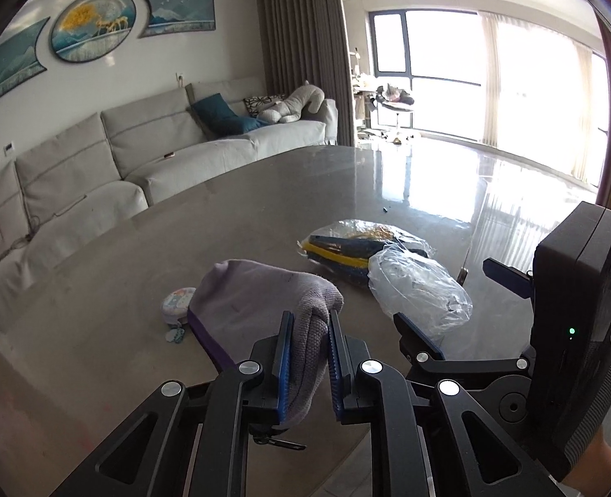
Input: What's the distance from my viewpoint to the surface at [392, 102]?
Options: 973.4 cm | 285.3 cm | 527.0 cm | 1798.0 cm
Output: 285.3 cm
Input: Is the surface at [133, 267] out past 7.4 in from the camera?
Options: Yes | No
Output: Yes
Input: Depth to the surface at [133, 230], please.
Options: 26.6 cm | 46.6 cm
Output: 46.6 cm
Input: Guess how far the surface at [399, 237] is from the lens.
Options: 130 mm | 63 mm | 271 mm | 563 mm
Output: 271 mm
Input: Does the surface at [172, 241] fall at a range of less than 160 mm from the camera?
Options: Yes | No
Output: No
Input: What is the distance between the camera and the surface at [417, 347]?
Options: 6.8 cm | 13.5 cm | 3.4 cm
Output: 13.5 cm
